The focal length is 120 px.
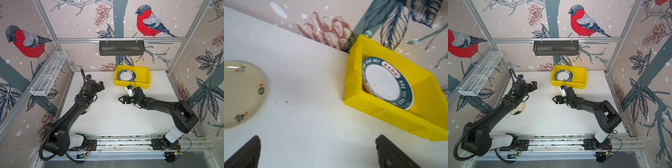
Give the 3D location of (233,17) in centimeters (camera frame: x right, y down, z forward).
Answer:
(-33.3, -20.4, 32.5)

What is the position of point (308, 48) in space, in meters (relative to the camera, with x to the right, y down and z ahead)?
(-0.104, -0.124, 0.421)

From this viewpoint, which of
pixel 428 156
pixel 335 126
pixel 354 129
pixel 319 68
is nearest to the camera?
pixel 335 126

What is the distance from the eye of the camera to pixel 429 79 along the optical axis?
55.6 centimetres

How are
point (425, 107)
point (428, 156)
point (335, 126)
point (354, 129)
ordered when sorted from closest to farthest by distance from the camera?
point (335, 126)
point (354, 129)
point (428, 156)
point (425, 107)

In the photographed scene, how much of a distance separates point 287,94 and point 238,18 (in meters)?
0.297

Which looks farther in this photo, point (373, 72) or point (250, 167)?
point (373, 72)

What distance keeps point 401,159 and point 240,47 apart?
1.326ft

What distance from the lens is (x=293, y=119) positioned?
0.292 m

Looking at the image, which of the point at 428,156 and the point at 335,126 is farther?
the point at 428,156

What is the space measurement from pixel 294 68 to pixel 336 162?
259mm

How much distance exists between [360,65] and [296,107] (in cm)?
21.1

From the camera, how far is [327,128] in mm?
327

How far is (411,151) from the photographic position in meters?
0.437

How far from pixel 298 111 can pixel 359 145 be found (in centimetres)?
18.8

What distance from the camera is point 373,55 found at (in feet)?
1.633

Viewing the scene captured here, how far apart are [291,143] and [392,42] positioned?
1.650 feet

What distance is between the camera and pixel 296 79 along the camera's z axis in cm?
34.3

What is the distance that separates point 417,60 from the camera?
60.7 centimetres

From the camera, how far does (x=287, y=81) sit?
1.071ft

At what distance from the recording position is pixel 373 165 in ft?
1.144

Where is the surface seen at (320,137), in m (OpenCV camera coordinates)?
(-0.042, 0.125, 0.307)

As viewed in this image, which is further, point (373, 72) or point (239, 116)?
point (373, 72)
